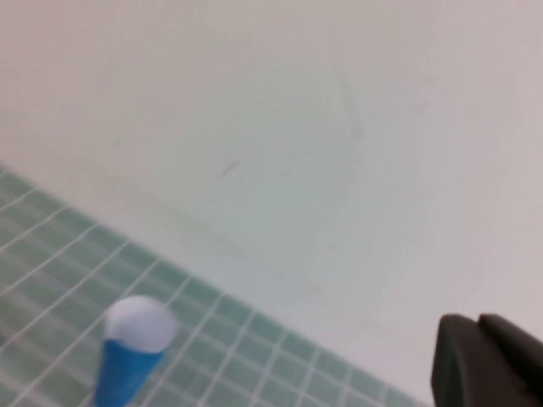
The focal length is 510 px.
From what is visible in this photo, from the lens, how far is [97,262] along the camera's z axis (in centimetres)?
63.9

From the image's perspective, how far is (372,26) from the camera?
49.9 centimetres

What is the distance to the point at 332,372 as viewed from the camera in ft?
2.13

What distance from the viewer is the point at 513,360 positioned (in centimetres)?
9.2

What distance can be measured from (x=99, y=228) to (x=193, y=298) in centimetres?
16.0

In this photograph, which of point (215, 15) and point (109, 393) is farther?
point (215, 15)

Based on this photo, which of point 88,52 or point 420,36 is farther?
point 88,52

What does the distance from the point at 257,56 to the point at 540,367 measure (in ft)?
1.63

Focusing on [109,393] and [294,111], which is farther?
[294,111]

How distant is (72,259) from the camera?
24.53 inches

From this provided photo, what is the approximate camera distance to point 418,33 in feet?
1.61

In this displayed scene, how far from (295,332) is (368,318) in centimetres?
9.9

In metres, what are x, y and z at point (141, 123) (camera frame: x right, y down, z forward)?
(-0.149, -0.105, 0.616)

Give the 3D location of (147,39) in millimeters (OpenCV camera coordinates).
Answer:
(-131, -190, 571)

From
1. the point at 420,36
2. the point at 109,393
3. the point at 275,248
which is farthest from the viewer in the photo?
the point at 275,248

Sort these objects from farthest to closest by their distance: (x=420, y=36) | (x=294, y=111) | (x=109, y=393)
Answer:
1. (x=294, y=111)
2. (x=420, y=36)
3. (x=109, y=393)

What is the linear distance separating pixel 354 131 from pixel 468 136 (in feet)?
0.38

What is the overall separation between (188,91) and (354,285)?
0.30m

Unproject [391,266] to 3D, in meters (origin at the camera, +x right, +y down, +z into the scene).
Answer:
(0.150, 0.067, 0.611)

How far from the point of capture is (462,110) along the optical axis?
0.51 m

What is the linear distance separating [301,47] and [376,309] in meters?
0.33

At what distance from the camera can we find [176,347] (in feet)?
1.91

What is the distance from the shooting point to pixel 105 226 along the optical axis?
27.29 inches
